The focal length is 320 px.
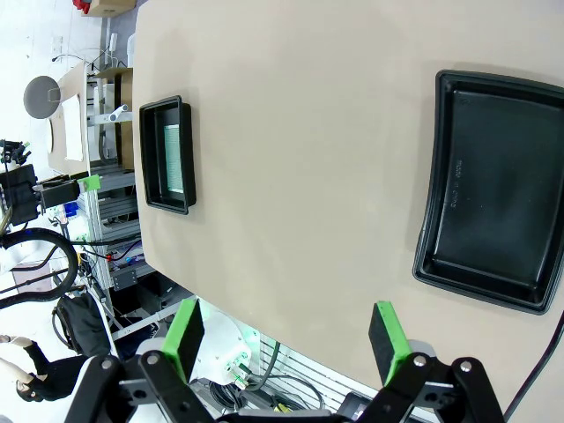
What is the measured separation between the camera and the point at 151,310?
2.352m

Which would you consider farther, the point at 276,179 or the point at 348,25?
the point at 276,179

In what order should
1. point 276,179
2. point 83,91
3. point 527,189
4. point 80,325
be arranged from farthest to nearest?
point 80,325 > point 83,91 > point 276,179 > point 527,189

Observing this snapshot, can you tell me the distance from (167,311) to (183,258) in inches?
60.60

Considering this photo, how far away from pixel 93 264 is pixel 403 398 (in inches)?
69.88

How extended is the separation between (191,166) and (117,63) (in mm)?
2694

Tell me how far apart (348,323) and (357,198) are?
6.27 inches

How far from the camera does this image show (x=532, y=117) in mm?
199

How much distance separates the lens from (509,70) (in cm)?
20.1

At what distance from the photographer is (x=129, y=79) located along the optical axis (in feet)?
4.982

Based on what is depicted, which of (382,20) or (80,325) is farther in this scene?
(80,325)

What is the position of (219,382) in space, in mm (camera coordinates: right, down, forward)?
(-156, 413, 715)

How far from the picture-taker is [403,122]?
280 millimetres

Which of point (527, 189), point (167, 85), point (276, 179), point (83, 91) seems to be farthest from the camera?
point (83, 91)

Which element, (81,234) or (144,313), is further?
(144,313)

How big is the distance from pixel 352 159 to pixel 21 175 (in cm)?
47.1

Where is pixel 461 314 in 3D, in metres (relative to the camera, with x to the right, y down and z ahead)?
(0.186, 0.098, 0.280)

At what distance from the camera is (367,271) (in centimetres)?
34.4

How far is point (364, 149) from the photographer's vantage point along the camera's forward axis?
0.313 m

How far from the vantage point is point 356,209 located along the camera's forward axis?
336mm

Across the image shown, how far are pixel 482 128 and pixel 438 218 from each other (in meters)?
0.094

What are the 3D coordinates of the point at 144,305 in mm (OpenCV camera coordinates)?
(-1136, 712, 2394)

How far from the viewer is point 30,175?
37.5 centimetres
